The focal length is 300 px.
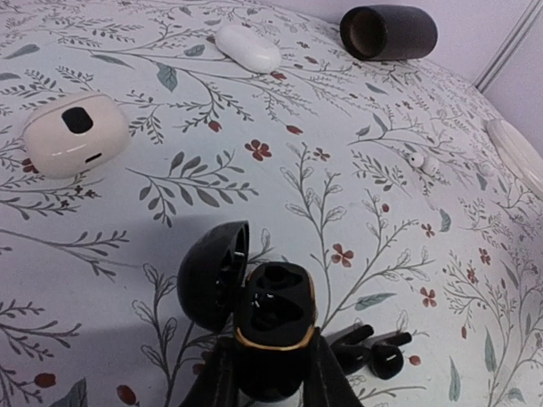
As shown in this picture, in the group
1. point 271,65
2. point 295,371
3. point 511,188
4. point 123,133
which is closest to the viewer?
point 295,371

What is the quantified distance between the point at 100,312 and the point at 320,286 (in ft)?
0.319

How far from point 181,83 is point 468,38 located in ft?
2.262

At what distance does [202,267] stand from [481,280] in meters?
0.207

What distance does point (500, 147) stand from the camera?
1.236 ft

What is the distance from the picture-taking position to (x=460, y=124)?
0.369 metres

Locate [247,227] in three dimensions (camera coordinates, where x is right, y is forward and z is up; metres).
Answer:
(-0.009, 0.111, -0.009)

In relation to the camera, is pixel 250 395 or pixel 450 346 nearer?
pixel 250 395

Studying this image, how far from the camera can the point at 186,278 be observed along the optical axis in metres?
0.075

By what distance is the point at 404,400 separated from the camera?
0.374 ft

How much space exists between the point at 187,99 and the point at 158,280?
0.125 m

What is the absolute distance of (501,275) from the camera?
0.197 meters

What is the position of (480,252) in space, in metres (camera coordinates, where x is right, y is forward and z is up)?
(0.168, 0.203, -0.041)

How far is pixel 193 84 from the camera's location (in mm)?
200

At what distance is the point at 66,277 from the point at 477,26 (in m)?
0.813

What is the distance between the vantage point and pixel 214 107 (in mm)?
192

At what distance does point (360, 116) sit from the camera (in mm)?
255

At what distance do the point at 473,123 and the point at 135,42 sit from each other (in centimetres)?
48.1

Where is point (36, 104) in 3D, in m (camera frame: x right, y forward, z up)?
(-0.145, 0.141, 0.060)

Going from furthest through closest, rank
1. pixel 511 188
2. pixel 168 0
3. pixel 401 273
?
pixel 511 188
pixel 168 0
pixel 401 273

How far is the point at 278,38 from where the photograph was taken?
30.8cm

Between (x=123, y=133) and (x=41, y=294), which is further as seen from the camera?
(x=123, y=133)

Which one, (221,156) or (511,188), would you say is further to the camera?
(511,188)
